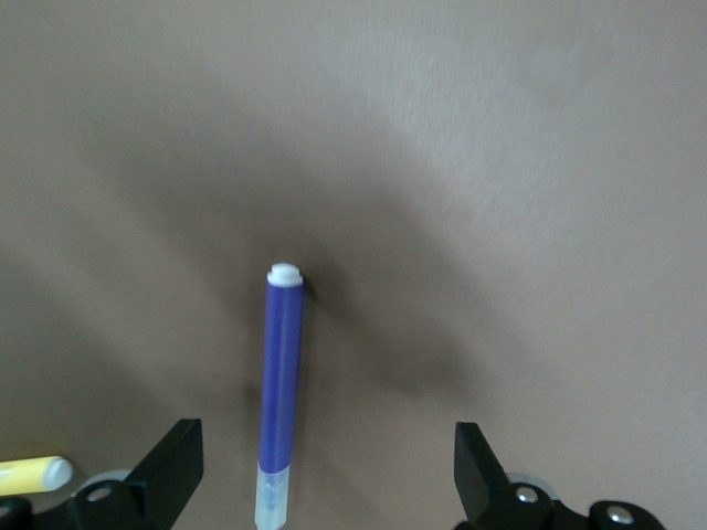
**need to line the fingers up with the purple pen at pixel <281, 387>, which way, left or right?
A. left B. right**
A

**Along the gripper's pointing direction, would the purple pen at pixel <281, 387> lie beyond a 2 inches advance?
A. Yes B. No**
B

